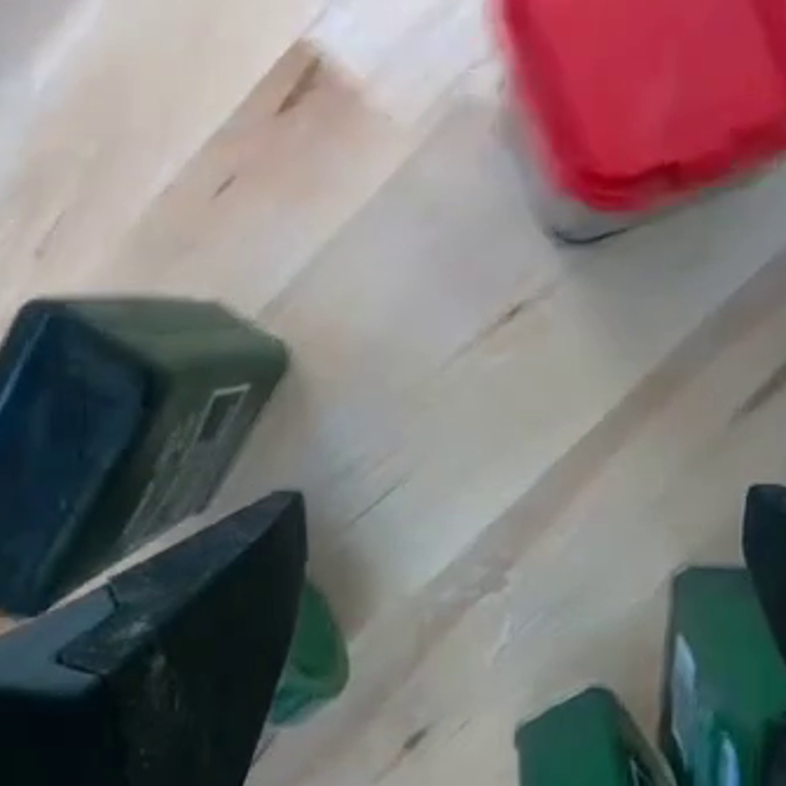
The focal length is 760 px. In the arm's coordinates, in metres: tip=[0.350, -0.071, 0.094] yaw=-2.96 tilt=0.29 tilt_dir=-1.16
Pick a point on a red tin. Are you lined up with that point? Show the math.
Red tin: pixel (719, 57)
Where the gripper would land: (509, 436)
Offset right in the picture ≈ 0.032 m
Offset up in the picture ≈ 0.070 m
Picture right, in the arm's axes = (cos(yaw), sin(yaw)) = (cos(-2.96), sin(-2.96)) = (-0.984, -0.181)
Picture up, in the arm's axes = (-sin(yaw), cos(yaw)) = (0.181, -0.984)
Move = offset right × picture right + offset up × picture up = 0.032 × (-0.984, -0.181) + 0.070 × (0.181, -0.984) = (-0.019, -0.075) m
Target = tip + move = (0.350, -0.071) + (-0.019, -0.075) = (0.331, -0.146) m
Length of the move = √((-0.019)² + (-0.075)²) = 0.077 m
Lined up (within 0.02 m)? 0.077 ≥ 0.02, so no
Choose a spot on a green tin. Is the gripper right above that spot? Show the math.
Green tin: pixel (92, 440)
Where the gripper would land: (509, 436)
Offset right in the picture ≈ -0.075 m
Offset up in the picture ≈ 0.009 m
Picture right, in the arm's axes = (cos(yaw), sin(yaw)) = (cos(-2.96), sin(-2.96)) = (-0.984, -0.181)
Picture up, in the arm's axes = (-sin(yaw), cos(yaw)) = (0.181, -0.984)
Move = offset right × picture right + offset up × picture up = -0.075 × (-0.984, -0.181) + 0.009 × (0.181, -0.984) = (0.075, 0.005) m
Target = tip + move = (0.350, -0.071) + (0.075, 0.005) = (0.425, -0.066) m
Length of the move = √(0.075² + 0.005²) = 0.075 m
Lined up (within 0.02 m)? 0.075 ≥ 0.02, so no
